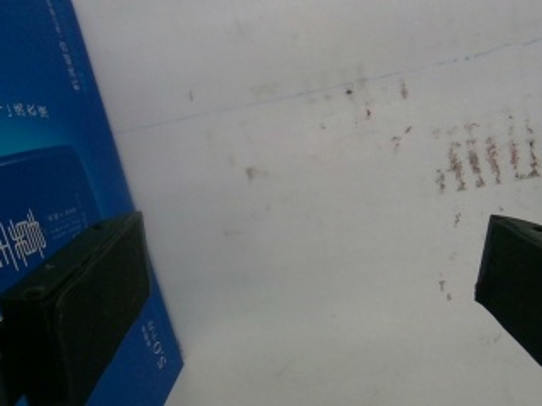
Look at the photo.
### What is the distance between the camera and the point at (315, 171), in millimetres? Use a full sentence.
The camera depth at the point at (315, 171) is 228 mm.

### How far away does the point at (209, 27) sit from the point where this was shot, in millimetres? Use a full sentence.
The point at (209, 27) is at a depth of 214 mm.

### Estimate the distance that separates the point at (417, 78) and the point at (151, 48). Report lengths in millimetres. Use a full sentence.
A straight line from the point at (417, 78) to the point at (151, 48) would be 158 mm long.

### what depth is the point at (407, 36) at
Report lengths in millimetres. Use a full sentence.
The point at (407, 36) sits 209 mm from the camera.

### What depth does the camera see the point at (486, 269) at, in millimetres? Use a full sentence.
By my estimate, the point at (486, 269) is 92 mm from the camera.

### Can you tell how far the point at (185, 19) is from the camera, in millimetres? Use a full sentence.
Seen from the camera, the point at (185, 19) lies at a depth of 214 mm.

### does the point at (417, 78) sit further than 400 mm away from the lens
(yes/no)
no

